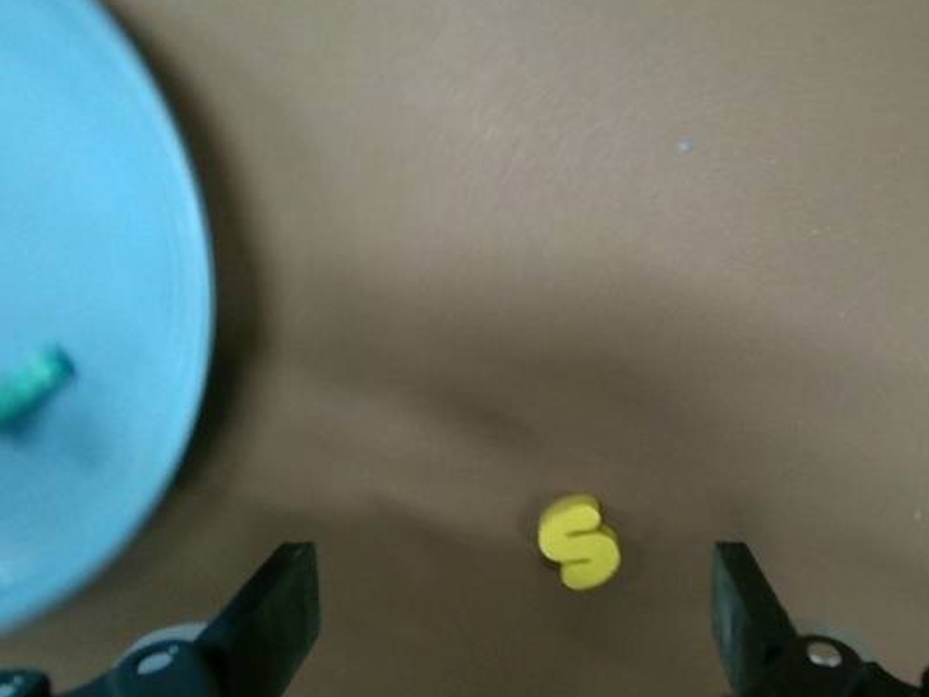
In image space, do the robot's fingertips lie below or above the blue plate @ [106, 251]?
Below.
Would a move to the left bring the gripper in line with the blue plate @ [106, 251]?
Yes.
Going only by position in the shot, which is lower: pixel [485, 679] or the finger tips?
Pixel [485, 679].
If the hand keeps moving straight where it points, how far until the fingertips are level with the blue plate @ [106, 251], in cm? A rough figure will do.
Roughly 2 cm.
